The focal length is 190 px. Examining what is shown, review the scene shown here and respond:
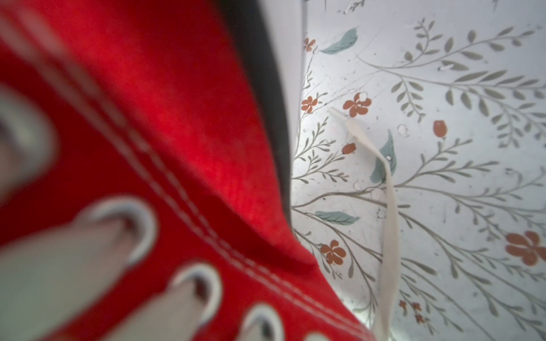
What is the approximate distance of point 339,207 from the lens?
131 mm

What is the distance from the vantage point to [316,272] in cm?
8.9

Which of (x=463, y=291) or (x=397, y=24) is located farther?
(x=397, y=24)

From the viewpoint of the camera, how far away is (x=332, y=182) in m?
0.136

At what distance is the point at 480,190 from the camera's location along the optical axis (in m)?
0.097

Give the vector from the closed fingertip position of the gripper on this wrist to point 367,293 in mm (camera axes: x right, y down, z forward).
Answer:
(58, 21, 21)

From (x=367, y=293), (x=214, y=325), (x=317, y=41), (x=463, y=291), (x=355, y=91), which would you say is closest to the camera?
(x=214, y=325)

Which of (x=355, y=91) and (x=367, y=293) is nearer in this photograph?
(x=367, y=293)

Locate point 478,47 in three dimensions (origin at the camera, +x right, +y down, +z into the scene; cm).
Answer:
(11.5, -6.2, 10.5)

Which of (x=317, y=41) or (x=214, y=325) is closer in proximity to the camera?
(x=214, y=325)

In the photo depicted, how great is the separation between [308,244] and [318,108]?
96 mm

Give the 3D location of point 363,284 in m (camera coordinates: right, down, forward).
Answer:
(0.057, 0.068, 0.117)

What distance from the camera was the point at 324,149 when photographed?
0.465ft

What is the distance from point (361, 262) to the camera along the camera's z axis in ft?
0.392

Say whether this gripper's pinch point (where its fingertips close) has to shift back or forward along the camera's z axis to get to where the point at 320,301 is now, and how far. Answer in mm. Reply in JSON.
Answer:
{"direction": "back", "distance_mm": 26}

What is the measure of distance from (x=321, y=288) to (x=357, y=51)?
5.74 inches

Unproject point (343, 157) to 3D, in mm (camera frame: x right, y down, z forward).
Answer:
(51, -6, 134)

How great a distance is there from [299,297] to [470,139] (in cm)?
11.8

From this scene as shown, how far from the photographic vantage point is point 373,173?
0.123 meters

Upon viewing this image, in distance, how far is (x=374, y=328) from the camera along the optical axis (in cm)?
11.2

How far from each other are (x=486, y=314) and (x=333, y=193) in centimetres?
8.7

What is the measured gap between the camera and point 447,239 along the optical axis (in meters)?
0.101

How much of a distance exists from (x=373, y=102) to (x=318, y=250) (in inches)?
4.00

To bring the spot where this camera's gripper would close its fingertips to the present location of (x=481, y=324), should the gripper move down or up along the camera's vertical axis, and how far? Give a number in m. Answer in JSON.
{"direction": "down", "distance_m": 0.020}

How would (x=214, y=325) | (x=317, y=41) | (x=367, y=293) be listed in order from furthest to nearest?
1. (x=317, y=41)
2. (x=367, y=293)
3. (x=214, y=325)

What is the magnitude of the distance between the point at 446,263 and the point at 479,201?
0.034 metres

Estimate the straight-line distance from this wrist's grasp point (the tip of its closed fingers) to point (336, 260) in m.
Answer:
0.054
